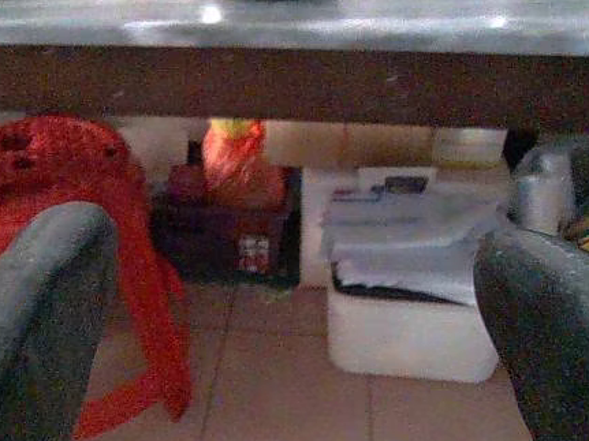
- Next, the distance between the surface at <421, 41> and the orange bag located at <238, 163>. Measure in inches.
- Approximately 27.3 inches.
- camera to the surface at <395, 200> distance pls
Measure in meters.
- 0.980 meters.
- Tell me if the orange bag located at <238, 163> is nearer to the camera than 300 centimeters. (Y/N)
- Y
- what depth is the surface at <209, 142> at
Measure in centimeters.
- Around 109.2 centimeters.
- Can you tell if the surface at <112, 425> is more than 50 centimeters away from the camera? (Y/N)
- Y
